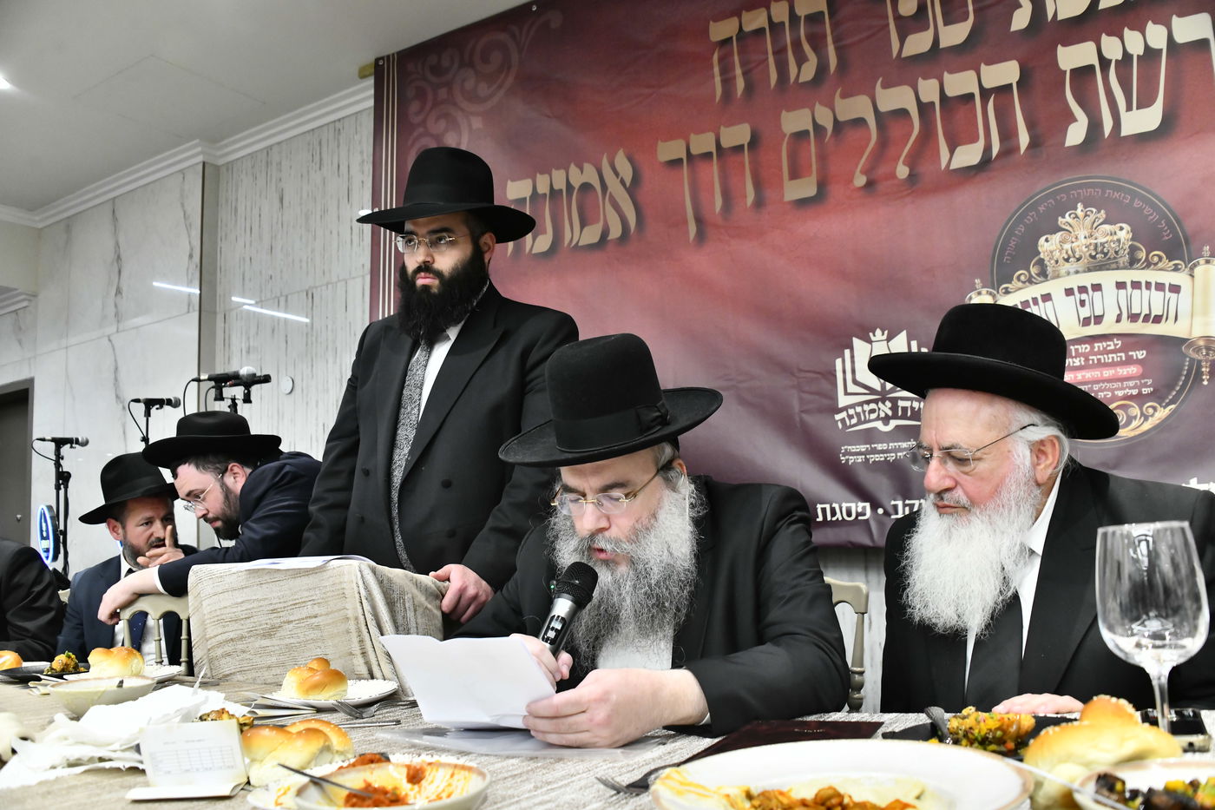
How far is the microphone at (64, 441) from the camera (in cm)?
400.0
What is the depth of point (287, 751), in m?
0.81
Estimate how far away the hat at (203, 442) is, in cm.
250.0
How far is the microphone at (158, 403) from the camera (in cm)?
380.0
